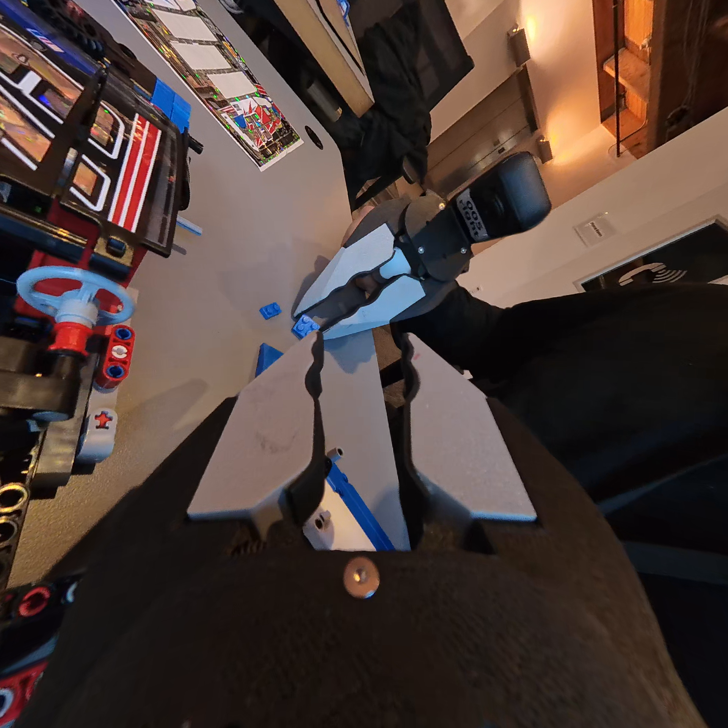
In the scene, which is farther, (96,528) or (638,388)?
(638,388)

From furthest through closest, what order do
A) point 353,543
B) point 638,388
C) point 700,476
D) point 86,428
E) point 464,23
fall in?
point 464,23 → point 638,388 → point 700,476 → point 353,543 → point 86,428

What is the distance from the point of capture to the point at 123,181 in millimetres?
85

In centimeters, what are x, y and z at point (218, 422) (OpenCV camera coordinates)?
(-4.0, 1.6, 8.4)

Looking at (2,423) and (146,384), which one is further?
(146,384)

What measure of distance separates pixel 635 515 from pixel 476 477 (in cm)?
24.0

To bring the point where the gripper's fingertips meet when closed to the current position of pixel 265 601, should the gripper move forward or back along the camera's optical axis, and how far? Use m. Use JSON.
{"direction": "back", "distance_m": 0.105}

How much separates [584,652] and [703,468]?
262mm

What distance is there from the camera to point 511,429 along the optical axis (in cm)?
8.3

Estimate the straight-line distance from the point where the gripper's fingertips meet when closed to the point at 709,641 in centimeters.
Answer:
26.4

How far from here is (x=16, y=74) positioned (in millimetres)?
73

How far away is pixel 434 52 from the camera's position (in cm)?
105.3

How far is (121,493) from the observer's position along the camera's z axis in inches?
4.43

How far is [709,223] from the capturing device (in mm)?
2009

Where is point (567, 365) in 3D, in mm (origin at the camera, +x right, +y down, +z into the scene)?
(200, 1, 301)

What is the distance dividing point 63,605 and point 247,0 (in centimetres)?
61.4

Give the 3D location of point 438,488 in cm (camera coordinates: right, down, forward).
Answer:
(1.7, 2.8, 6.7)

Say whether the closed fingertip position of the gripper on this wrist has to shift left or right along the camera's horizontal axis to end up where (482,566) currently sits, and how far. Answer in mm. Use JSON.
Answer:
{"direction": "right", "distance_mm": 20}

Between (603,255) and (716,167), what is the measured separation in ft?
2.595

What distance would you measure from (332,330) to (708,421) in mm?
281

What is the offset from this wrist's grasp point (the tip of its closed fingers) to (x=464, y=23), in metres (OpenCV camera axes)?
(1.377, -4.661, 4.040)

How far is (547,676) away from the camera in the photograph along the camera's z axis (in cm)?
4.0

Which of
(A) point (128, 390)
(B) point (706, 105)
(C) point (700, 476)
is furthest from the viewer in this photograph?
(B) point (706, 105)

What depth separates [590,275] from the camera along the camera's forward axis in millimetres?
2378

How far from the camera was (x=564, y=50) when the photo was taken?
4.280 m

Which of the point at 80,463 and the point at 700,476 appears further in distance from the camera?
the point at 700,476

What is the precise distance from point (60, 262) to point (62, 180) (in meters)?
0.039
